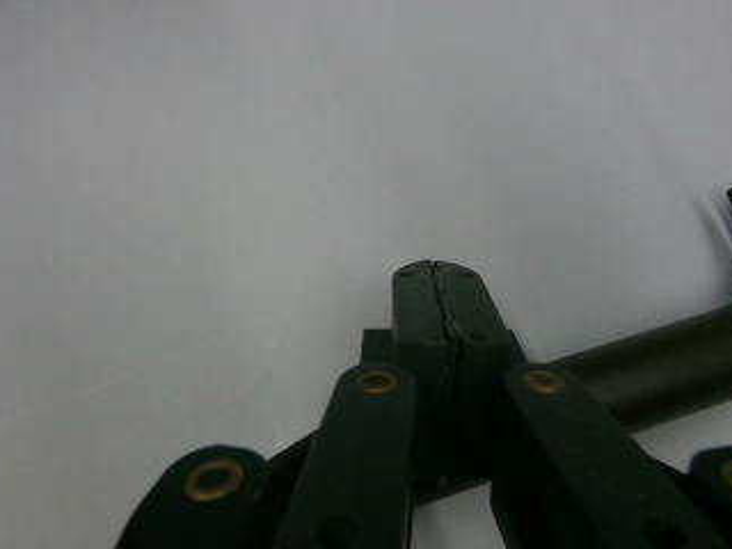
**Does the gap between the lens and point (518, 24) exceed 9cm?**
yes

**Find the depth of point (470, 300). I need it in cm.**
roughly 8.5cm

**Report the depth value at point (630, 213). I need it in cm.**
roughly 12.3cm

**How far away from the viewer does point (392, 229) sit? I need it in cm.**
roughly 12.7cm

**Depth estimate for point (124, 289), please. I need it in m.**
roughly 0.129m

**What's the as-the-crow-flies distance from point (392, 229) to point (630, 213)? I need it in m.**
roughly 0.061m

